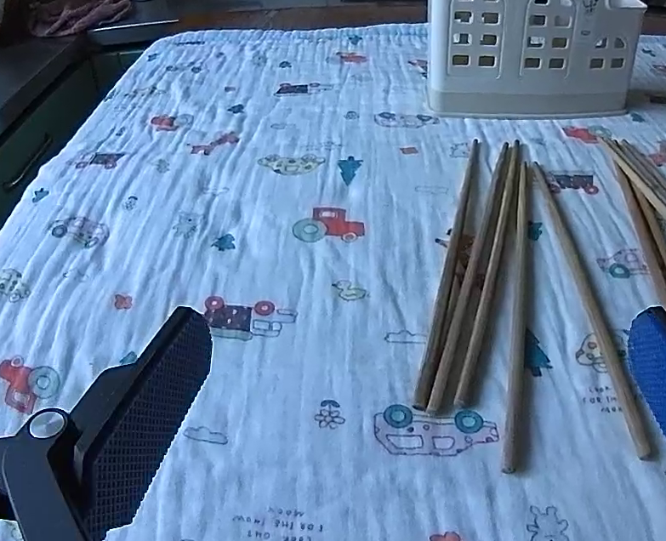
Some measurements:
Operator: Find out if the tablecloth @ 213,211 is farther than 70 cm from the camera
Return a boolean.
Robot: False
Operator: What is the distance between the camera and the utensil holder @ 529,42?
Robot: Approximately 37.6 cm.
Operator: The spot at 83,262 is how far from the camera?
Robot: I'd estimate 32.9 cm.
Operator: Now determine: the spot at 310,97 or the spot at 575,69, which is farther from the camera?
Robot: The spot at 310,97 is the farther one.
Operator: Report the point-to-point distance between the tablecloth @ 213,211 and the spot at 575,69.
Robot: Close to 31.8 cm.
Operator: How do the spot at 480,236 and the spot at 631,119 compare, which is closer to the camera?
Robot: That's the spot at 480,236.
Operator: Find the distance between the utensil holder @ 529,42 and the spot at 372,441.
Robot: That's roughly 33.2 cm.
